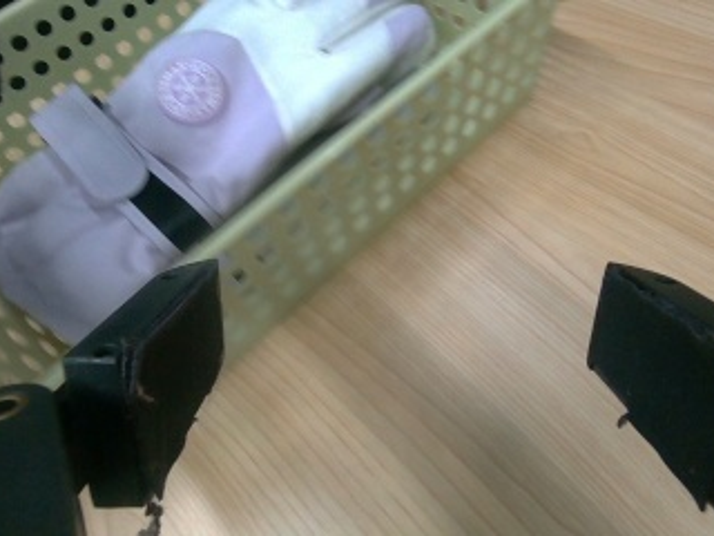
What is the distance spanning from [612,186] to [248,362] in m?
0.196

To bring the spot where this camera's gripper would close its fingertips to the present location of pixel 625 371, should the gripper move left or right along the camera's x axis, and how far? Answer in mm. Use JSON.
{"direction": "right", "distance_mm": 38}

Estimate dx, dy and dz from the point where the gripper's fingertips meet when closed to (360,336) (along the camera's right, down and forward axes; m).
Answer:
(-0.008, 0.025, 0.109)

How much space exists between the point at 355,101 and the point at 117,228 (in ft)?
0.387

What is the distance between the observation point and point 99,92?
300 millimetres

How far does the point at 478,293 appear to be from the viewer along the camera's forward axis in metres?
0.223

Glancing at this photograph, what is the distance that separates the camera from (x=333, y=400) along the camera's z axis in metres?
0.210

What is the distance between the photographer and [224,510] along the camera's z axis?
7.70 inches

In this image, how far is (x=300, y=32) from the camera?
0.730 ft

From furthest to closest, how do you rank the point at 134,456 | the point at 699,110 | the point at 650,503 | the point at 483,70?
the point at 699,110
the point at 483,70
the point at 650,503
the point at 134,456

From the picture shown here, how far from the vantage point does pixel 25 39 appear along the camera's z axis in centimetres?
26.2

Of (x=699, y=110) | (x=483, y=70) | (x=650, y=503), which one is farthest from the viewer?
(x=699, y=110)

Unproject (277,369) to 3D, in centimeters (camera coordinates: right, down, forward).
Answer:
(-3.6, 4.6, 22.0)

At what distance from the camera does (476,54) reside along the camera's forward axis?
0.197 m

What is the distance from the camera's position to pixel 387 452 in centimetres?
19.7

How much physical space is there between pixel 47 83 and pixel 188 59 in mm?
120

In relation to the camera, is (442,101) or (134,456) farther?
(442,101)

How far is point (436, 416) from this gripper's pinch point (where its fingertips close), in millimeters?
107

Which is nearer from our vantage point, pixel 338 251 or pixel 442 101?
pixel 442 101

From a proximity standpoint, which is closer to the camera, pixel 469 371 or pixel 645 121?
pixel 469 371

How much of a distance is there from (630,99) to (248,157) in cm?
20.8

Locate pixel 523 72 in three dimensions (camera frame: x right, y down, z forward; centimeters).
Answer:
(8.3, -9.7, 24.1)

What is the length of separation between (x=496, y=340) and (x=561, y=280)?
42mm

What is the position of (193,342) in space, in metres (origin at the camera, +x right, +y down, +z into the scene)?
(-0.028, 0.013, 0.082)

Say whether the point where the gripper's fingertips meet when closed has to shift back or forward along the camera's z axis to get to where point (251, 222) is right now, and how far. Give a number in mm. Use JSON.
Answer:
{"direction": "forward", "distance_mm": 48}

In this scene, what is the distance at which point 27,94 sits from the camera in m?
0.274

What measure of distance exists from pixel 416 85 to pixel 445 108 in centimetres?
3.5
